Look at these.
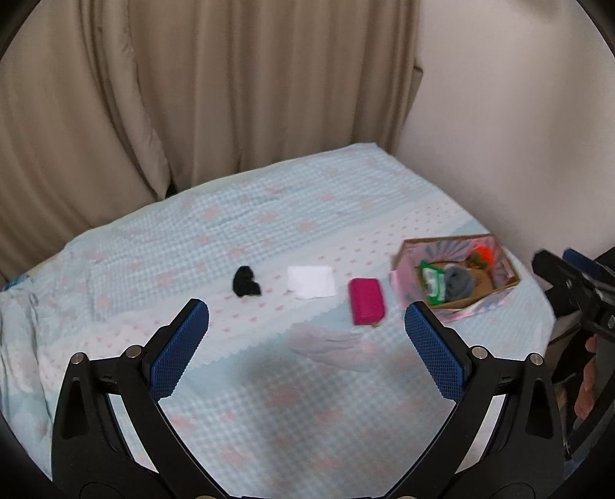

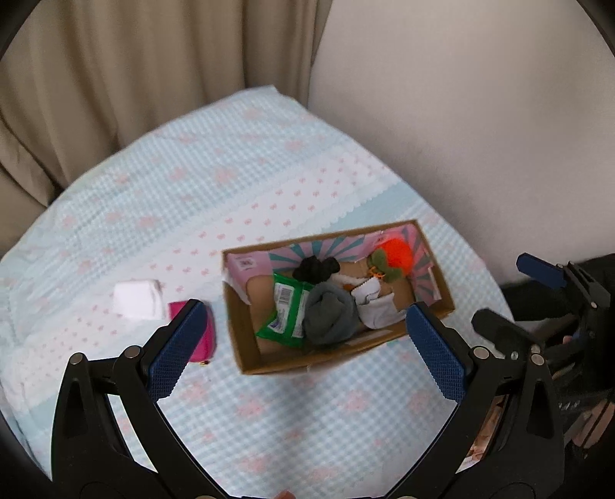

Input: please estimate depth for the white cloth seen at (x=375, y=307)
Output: 35.2 centimetres.
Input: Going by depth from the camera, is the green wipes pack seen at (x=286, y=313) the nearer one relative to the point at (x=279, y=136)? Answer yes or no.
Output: Yes.
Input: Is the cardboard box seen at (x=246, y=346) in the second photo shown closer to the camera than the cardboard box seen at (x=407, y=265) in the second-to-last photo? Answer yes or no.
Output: Yes.
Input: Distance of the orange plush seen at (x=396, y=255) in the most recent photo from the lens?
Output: 37.9 centimetres.
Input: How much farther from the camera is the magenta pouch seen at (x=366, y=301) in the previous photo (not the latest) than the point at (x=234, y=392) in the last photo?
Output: 17.3 centimetres.
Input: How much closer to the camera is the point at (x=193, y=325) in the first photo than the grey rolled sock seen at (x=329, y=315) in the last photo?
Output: 23.0 centimetres.
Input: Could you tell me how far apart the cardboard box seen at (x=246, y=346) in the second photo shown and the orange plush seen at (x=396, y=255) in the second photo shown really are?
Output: 27.4 centimetres.
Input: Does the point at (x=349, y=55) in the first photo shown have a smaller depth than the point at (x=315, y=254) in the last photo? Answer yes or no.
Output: No.
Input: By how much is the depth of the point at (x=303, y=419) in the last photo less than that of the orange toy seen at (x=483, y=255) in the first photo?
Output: 23.4 centimetres.
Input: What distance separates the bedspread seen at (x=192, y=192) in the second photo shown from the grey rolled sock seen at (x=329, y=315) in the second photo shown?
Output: 39.4 centimetres.
